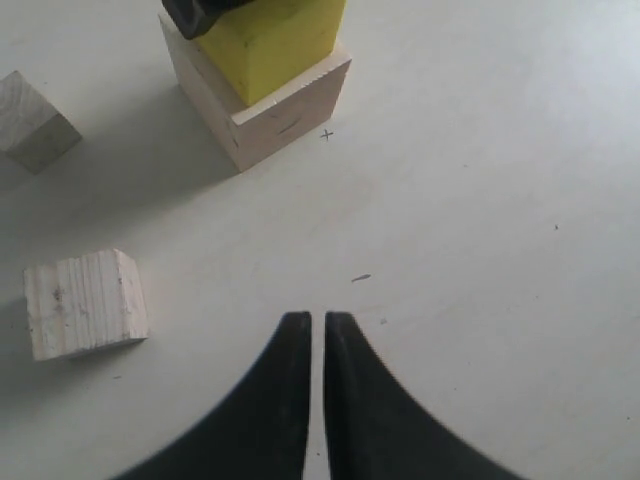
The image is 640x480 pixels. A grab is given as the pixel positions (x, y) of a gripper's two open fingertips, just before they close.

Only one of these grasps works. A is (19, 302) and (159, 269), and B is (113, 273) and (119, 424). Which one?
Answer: A

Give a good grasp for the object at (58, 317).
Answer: [[19, 279], [171, 322]]

